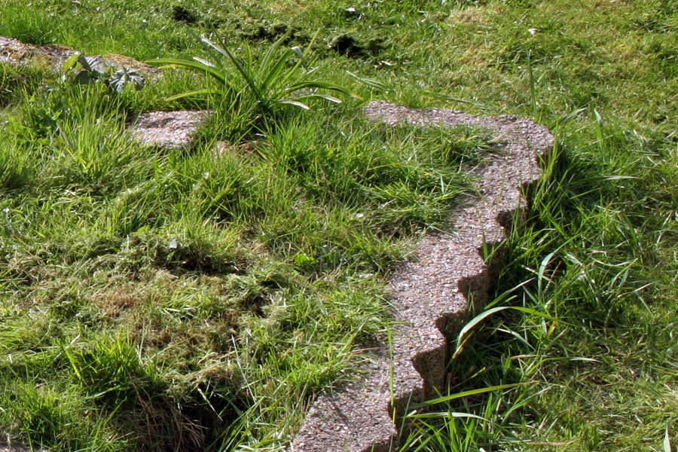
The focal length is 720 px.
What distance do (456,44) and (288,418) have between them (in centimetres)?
383

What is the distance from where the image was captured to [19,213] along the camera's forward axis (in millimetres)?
3102

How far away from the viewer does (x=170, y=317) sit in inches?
108

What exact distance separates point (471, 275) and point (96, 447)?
1.61 m

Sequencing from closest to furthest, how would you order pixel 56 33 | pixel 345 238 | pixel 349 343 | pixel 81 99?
pixel 349 343 → pixel 345 238 → pixel 81 99 → pixel 56 33

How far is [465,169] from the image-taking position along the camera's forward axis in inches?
146

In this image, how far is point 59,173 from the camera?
336 centimetres

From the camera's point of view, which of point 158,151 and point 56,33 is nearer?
point 158,151

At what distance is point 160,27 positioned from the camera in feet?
18.1

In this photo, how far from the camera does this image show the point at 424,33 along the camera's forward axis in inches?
222

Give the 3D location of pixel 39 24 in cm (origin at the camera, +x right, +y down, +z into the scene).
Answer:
(-200, -135, 480)

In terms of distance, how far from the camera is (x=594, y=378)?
3074mm

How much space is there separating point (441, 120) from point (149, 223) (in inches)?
66.9

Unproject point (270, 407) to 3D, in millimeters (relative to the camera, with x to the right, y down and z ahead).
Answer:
(-238, 634, 2500)

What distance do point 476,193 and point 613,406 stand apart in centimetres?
117

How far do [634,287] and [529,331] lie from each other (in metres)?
0.66

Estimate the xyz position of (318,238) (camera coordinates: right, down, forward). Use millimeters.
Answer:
(-91, 55, 3166)

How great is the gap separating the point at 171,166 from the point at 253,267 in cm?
77

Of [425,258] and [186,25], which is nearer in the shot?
[425,258]

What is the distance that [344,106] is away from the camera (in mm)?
4047

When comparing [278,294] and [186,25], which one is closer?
[278,294]

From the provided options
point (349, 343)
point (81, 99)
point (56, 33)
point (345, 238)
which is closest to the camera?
point (349, 343)

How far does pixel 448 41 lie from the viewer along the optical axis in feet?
18.1
